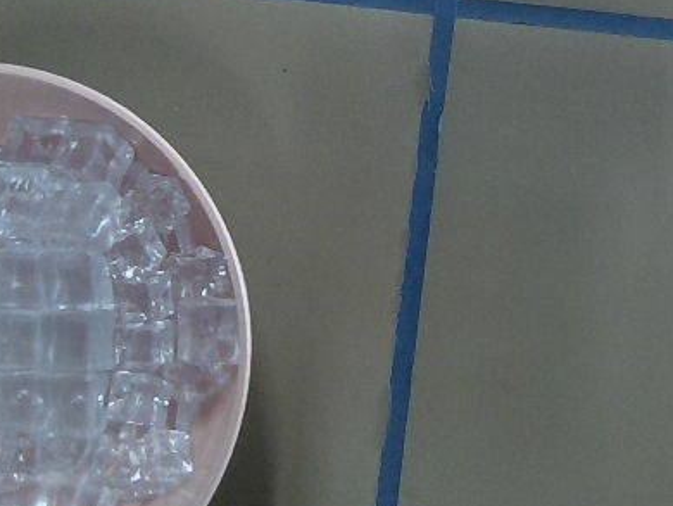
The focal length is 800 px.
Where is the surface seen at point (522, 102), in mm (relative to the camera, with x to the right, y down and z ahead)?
(86, -70, 363)

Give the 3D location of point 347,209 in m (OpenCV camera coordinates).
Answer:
(0.005, -0.020, 0.372)

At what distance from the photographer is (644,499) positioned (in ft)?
1.185

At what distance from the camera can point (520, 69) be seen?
363 mm

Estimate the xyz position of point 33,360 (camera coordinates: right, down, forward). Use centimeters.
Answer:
(-11.7, 4.1, 32.5)

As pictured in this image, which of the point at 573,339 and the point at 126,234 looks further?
the point at 573,339

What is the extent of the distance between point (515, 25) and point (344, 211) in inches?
4.67

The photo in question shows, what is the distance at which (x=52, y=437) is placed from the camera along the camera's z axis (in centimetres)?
33.0

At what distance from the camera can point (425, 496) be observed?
0.371m

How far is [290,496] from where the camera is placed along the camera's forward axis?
0.377 metres

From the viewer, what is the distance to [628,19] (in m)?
0.357

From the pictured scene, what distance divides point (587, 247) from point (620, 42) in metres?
0.097

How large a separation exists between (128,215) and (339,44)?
126 millimetres

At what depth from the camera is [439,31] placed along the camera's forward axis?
0.366 m

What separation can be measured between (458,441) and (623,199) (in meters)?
0.135

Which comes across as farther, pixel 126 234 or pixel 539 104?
pixel 539 104

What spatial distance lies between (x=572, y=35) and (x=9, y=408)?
0.288 m

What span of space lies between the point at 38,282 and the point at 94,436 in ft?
0.210

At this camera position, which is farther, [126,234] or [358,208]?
[358,208]

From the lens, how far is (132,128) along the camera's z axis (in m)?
0.293

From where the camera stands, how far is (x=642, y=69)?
35.7 centimetres
